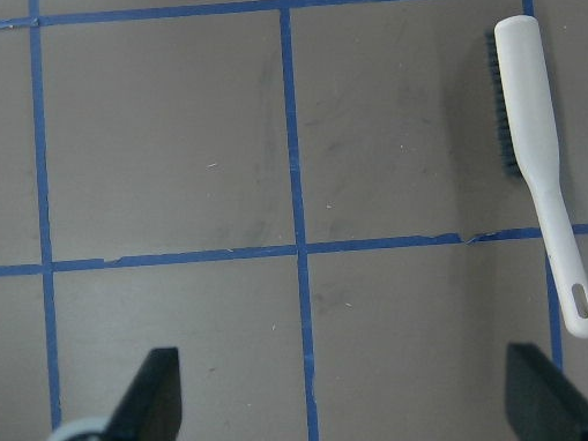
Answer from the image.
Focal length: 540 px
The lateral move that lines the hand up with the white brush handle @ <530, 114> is 18.3 centimeters to the right.
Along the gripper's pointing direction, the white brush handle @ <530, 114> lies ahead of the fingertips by 31.1 centimeters.
